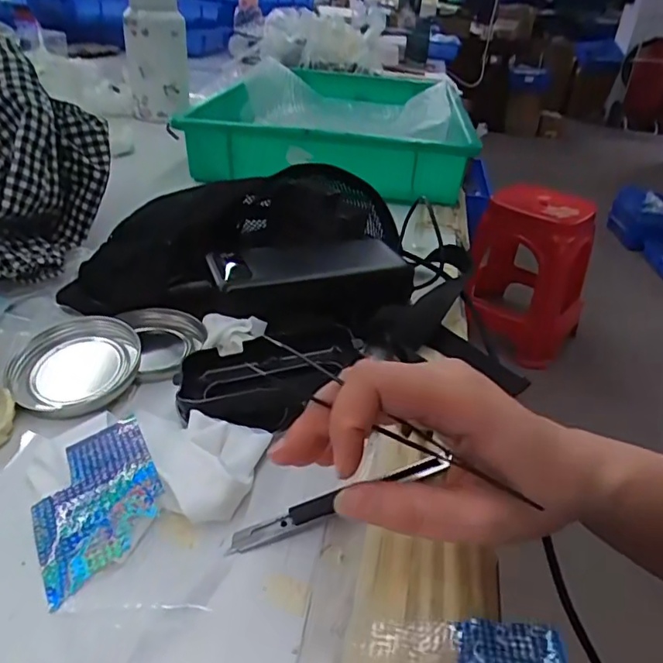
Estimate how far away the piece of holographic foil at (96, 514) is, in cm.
27.1
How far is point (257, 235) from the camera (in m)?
0.425
